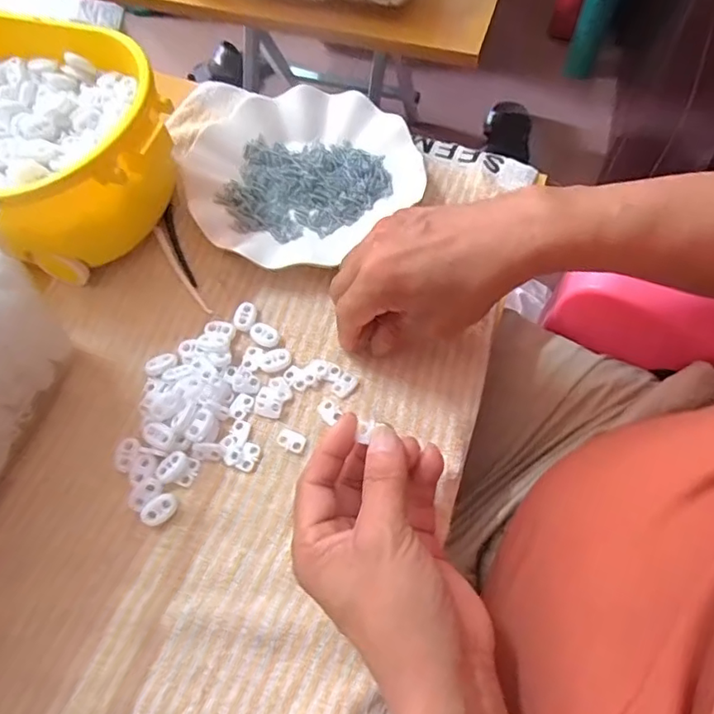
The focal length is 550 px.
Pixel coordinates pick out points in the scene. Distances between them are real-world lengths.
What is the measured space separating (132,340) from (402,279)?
211 millimetres

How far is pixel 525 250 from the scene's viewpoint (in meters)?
0.305

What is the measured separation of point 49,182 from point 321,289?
7.23 inches

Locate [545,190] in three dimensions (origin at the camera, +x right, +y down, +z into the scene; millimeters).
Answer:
(109, -97, 319)

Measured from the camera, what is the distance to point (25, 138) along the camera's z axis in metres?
0.384

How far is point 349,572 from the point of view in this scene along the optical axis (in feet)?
0.823

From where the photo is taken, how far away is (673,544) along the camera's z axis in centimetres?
24.3

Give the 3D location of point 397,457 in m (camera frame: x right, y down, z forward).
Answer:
(0.021, 0.051, 0.280)

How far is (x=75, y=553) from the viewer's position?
33.4cm

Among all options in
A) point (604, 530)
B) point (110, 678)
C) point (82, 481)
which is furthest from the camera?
point (82, 481)

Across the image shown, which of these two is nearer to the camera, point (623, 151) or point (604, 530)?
point (604, 530)

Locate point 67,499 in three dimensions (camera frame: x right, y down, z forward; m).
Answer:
(-0.184, 0.091, 0.349)

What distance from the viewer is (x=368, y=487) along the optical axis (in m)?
0.272

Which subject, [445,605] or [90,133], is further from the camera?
[90,133]

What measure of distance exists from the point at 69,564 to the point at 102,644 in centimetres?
5.2

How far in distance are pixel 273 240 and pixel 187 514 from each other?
20.8cm

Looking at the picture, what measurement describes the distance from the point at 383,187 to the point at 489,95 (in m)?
0.891

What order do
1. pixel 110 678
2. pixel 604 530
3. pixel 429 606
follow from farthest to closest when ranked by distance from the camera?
pixel 110 678 → pixel 604 530 → pixel 429 606

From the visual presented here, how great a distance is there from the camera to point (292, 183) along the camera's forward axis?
445 mm

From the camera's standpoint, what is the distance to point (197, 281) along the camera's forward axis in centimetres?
41.3

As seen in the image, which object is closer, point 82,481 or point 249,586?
point 249,586

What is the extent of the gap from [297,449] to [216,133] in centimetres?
28.0

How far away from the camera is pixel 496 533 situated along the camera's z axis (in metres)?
0.375
